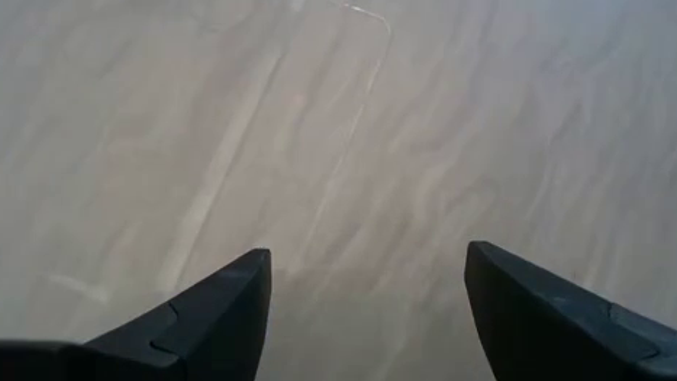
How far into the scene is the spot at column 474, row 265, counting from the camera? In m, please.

The camera is 0.102 meters from the spot at column 474, row 265.

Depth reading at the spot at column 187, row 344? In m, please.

Depth: 0.059 meters.

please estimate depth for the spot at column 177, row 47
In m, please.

Its depth is about 0.147 meters.

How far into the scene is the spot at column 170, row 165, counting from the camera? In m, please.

I'd estimate 0.137 meters.

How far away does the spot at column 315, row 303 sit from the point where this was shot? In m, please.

Looks like 0.129 meters.

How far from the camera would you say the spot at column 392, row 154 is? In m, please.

I'd estimate 0.141 meters.

